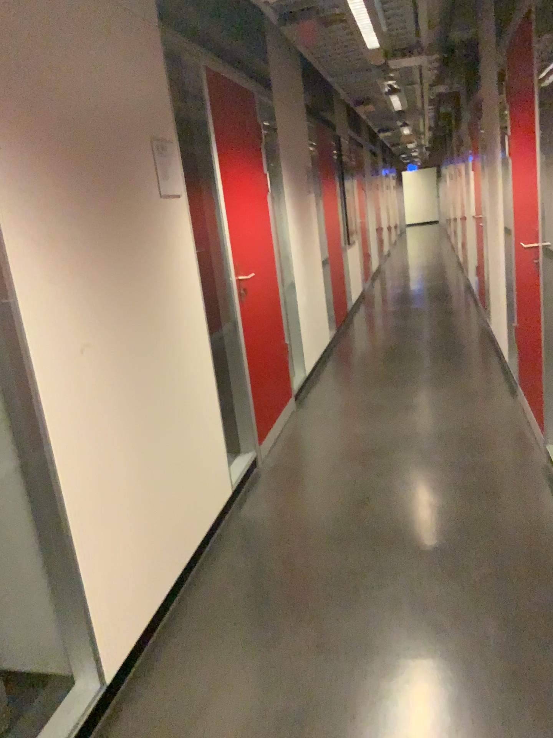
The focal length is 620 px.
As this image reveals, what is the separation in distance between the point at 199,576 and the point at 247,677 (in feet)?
2.10

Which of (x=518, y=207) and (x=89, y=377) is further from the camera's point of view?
(x=518, y=207)

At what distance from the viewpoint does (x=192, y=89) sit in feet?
9.75

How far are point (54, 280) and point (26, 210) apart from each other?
0.20 meters

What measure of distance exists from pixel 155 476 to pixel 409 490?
132 cm

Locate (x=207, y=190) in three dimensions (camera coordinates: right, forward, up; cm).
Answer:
(-34, 313, 87)

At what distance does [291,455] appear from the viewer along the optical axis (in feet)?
11.8

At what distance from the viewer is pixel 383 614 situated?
2105mm

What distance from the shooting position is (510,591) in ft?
7.02

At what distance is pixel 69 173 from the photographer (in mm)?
1806

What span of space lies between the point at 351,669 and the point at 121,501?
0.88m

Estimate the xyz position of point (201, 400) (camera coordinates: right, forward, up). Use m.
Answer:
(-0.32, 2.70, -0.17)

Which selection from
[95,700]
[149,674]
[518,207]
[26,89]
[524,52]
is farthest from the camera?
[518,207]

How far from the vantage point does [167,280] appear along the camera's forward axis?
2.45 metres

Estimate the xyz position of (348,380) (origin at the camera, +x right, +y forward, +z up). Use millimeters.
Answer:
(573, 4812, -153)

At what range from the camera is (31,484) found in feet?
5.66

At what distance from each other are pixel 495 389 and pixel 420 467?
131cm

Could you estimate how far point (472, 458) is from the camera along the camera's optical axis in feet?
10.6

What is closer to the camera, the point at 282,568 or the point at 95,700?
the point at 95,700

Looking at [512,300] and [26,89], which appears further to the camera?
[512,300]

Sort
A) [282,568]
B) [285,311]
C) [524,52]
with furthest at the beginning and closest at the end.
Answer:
[285,311] → [524,52] → [282,568]

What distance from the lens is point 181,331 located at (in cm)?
253

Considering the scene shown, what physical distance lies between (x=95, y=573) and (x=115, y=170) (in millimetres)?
1296
